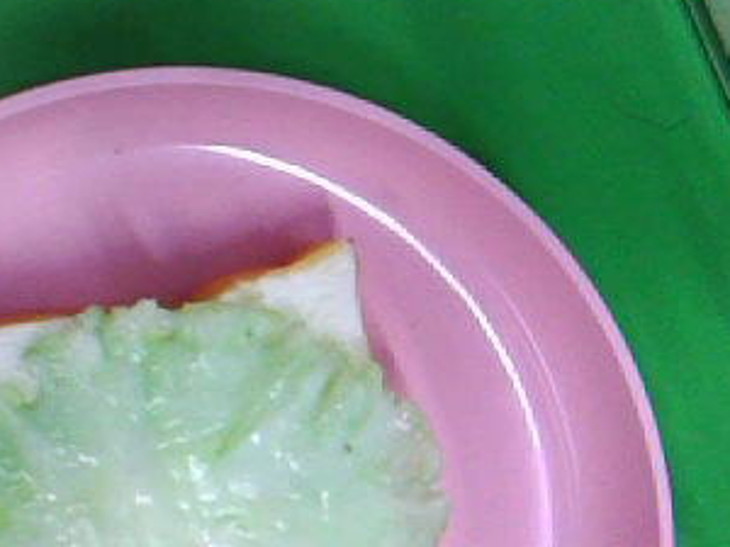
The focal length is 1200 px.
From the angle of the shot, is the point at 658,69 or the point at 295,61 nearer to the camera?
the point at 295,61

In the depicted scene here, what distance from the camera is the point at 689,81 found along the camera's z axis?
1.027 ft

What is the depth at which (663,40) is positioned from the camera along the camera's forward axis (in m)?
0.311

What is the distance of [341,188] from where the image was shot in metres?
0.271

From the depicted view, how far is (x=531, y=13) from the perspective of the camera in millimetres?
299

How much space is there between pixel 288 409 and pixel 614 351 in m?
0.074

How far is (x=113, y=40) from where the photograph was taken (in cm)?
26.7

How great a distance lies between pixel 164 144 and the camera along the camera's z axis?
0.846 ft

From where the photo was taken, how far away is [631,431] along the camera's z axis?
27.8cm

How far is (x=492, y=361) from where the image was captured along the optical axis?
28.7 centimetres

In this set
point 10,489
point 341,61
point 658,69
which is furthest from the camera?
point 658,69

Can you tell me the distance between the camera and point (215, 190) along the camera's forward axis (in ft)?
0.867

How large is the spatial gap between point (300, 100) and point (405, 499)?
0.292ft

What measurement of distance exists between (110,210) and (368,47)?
0.245 ft

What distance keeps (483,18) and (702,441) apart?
12.2 cm

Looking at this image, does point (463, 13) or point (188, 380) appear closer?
point (188, 380)

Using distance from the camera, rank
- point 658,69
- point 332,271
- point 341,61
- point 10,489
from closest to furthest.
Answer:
1. point 10,489
2. point 332,271
3. point 341,61
4. point 658,69

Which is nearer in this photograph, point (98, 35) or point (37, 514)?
point (37, 514)

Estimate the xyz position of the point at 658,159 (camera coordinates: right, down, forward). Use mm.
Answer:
(74, -29, 311)

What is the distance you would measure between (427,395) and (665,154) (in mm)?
89

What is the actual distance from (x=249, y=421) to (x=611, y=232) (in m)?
0.111

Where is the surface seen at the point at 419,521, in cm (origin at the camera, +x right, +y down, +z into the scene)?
(1.2, 5.4, 26.5)

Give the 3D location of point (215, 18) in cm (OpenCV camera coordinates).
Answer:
(-3.5, -5.9, 27.4)
